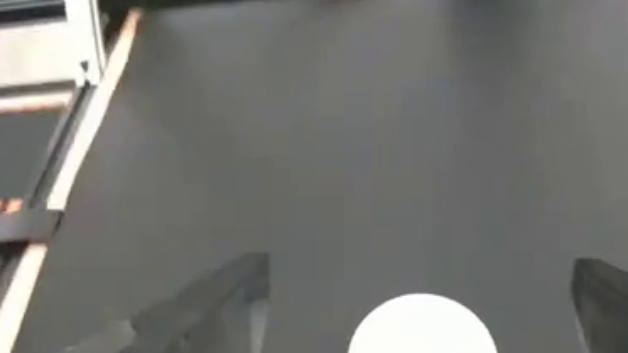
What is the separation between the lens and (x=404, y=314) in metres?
0.172

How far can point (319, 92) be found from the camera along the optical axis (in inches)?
16.56

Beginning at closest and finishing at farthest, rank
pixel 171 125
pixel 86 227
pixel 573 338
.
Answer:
pixel 573 338 → pixel 86 227 → pixel 171 125

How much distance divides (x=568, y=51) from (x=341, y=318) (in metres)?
0.275

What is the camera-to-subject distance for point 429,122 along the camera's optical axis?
379 millimetres

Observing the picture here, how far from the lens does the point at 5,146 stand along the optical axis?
5.876 ft

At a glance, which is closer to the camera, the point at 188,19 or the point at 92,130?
the point at 92,130

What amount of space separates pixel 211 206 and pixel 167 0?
27.1 centimetres

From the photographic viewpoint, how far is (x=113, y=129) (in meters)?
0.431

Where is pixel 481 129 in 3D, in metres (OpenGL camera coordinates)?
(0.116, 0.032, -0.366)

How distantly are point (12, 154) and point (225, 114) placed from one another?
158.1cm

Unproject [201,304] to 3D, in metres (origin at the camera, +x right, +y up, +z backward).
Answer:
(-0.016, -0.018, -0.081)

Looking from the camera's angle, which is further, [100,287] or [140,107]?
[140,107]

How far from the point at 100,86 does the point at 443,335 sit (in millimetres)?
394

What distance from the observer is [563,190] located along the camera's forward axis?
32.1cm

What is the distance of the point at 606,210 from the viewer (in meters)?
0.306

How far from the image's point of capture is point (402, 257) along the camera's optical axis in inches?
12.20

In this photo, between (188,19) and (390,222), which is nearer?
(390,222)

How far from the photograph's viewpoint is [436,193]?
1.104 feet

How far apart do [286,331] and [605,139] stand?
23.7 centimetres

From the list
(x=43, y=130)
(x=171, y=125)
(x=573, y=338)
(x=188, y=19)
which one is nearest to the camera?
(x=573, y=338)

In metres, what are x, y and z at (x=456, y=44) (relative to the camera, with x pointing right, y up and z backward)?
(0.115, 0.106, -0.432)

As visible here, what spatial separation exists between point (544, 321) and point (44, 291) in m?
0.284
